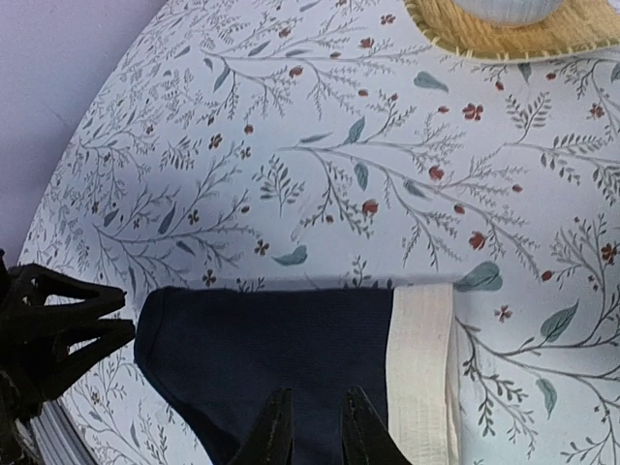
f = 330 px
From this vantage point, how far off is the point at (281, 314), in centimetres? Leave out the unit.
22
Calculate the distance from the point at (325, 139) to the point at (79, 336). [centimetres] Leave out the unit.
24
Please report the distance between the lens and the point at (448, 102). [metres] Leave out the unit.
0.23
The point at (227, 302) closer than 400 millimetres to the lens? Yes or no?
Yes
